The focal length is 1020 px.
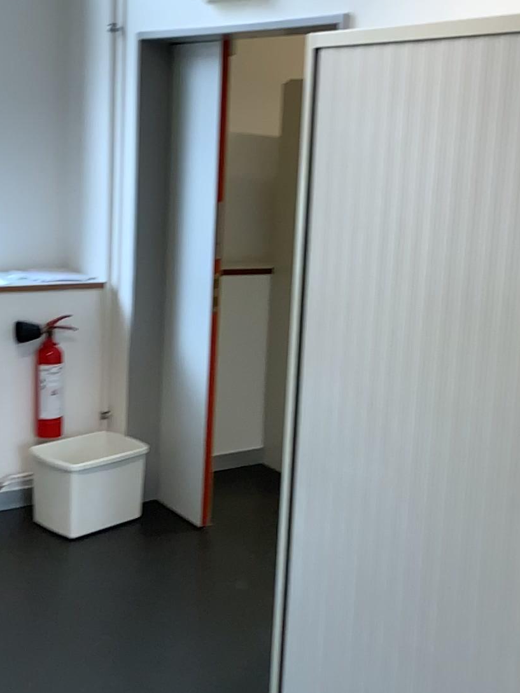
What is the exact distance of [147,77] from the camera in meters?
4.24

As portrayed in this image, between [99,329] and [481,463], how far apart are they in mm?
2743

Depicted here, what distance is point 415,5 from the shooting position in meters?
2.81

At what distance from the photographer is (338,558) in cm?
256

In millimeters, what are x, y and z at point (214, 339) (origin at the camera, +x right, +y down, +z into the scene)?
(-212, -34, 4800)

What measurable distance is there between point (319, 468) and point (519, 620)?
2.45 feet

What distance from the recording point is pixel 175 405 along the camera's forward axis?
14.1 feet

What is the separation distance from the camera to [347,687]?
8.38 feet

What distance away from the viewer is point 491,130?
1.98 meters

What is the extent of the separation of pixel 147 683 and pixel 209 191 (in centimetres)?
188

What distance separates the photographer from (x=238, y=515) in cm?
447

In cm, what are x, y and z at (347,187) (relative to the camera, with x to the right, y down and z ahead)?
(21, -38, 241)

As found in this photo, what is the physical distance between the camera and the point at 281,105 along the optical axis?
467 cm

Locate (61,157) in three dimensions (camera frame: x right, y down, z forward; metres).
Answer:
(-0.91, -0.87, 4.75)

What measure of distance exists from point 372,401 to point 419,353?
0.72 ft

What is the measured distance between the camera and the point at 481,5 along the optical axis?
8.55 feet
